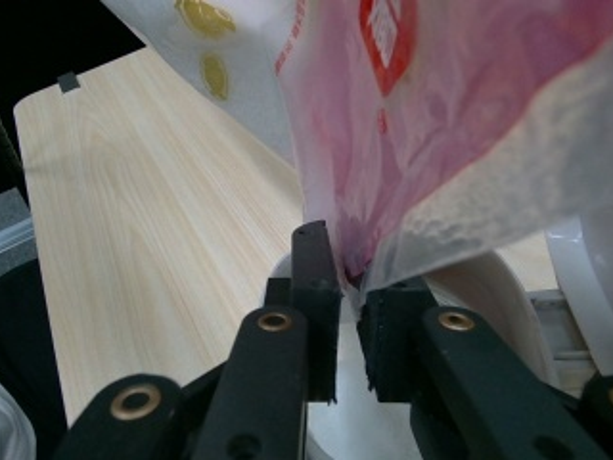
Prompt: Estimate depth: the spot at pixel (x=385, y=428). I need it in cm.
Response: Depth: 18.4cm.

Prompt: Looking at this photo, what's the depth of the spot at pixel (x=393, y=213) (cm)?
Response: Close to 8.2cm.

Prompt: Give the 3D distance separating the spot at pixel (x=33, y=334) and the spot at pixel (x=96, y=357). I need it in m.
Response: Somewhere around 0.150m.

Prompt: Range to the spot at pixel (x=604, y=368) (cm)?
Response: I'd say 9.2cm.

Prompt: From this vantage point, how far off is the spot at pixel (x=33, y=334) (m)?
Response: Somewhere near 0.343m.

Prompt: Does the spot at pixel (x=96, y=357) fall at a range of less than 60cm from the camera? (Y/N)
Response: Y

